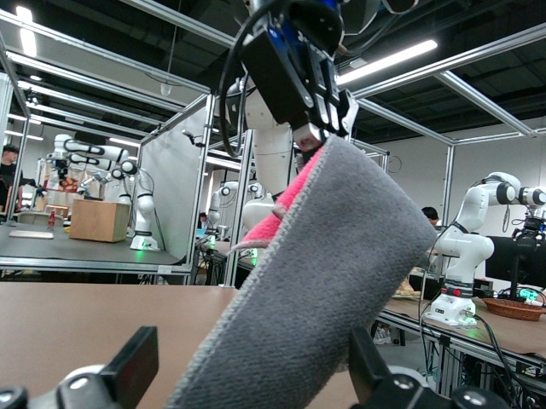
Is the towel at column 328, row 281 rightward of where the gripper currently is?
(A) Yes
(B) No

(A) Yes

